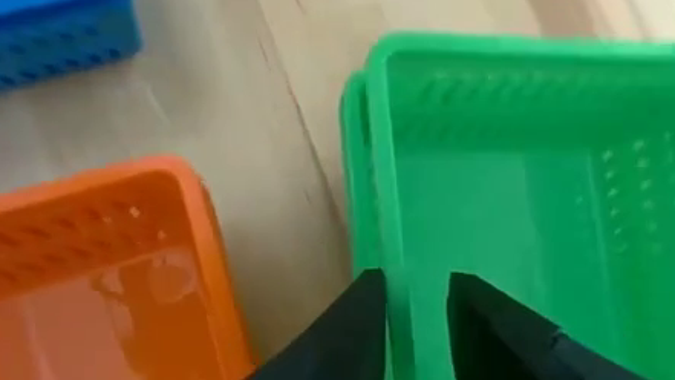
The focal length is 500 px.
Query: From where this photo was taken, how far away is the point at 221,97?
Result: ~19.7 centimetres
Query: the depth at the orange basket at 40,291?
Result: ~17.8 centimetres
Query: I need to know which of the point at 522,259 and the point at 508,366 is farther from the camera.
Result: the point at 522,259
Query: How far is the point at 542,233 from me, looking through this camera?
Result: ~18.0 centimetres
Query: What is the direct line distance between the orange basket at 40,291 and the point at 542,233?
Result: ~18.1 centimetres
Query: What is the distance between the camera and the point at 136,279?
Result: ~18.2 centimetres
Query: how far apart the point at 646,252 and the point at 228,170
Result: ~15.7 centimetres
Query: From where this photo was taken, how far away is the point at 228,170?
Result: ~19.2 centimetres
